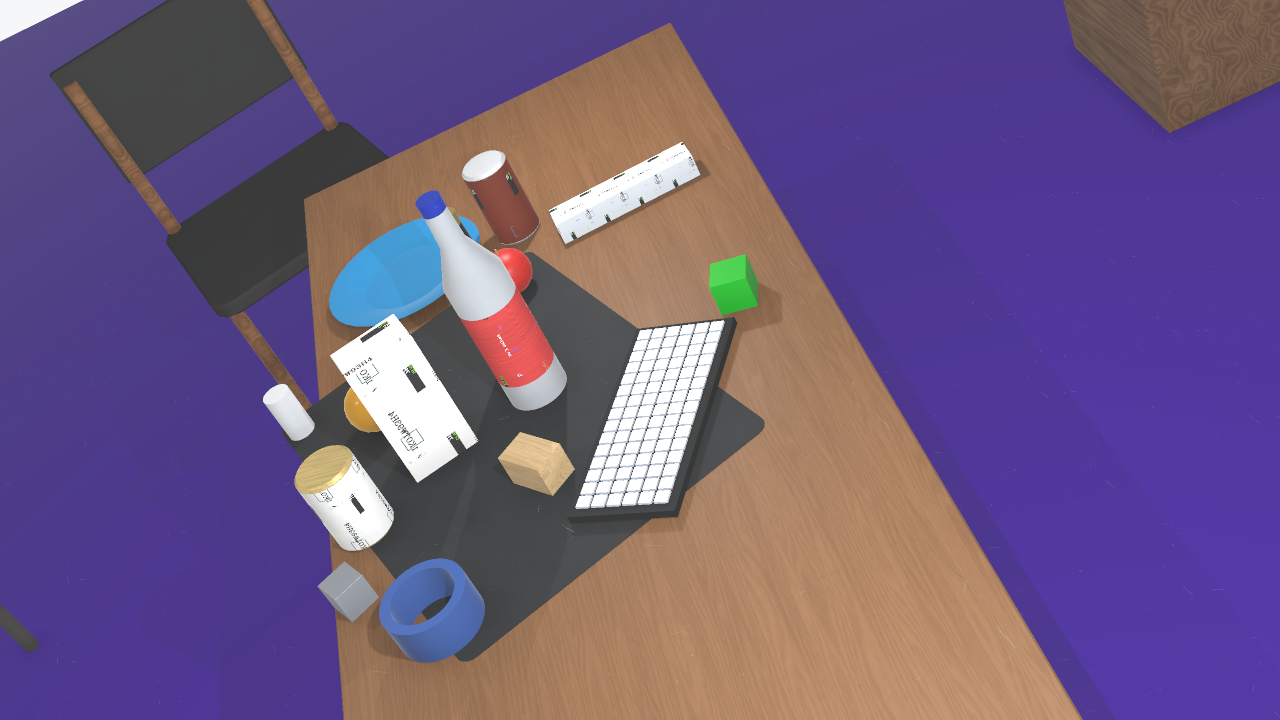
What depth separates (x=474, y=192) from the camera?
2.096 meters

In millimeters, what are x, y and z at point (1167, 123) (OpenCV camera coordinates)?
(975, -437, 2827)

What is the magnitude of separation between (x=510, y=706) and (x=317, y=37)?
364.0 cm

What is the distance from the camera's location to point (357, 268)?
2.240 meters

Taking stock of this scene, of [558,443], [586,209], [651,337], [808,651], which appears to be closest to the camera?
[808,651]

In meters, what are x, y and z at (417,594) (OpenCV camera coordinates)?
(-0.241, 0.254, 1.656)

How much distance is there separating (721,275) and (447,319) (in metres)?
0.436

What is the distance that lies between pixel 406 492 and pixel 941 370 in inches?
44.33

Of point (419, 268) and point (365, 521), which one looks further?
point (419, 268)

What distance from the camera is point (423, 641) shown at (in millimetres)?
1581

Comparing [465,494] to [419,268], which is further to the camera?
[419,268]

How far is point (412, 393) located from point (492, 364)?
0.103 metres

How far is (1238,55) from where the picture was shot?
2.775m

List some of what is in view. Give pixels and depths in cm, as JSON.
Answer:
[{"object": "block", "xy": [536, 463], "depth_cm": 170.8}, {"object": "cylinder", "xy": [288, 412], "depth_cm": 196.9}]

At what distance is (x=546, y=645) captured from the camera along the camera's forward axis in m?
1.559

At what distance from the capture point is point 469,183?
208.7 cm

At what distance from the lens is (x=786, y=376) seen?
1722 mm

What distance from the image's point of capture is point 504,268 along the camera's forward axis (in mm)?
1766
